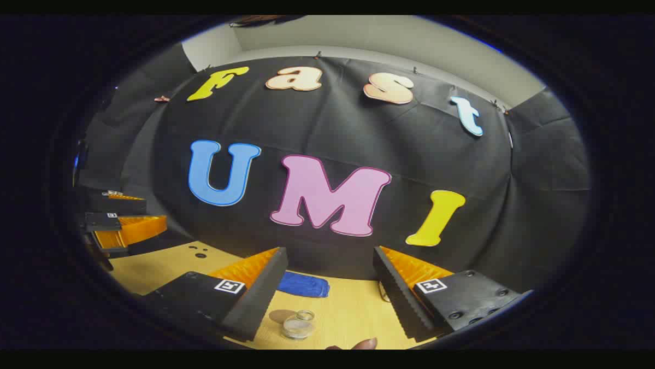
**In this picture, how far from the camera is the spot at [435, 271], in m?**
About 0.088 m from the camera.

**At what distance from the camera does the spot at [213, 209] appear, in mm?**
The spot at [213, 209] sits about 669 mm away.

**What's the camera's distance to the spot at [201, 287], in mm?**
The spot at [201, 287] sits about 59 mm away.

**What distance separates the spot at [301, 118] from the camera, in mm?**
It's about 674 mm away.

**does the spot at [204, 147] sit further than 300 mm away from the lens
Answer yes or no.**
yes

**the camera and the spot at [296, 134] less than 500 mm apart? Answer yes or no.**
no

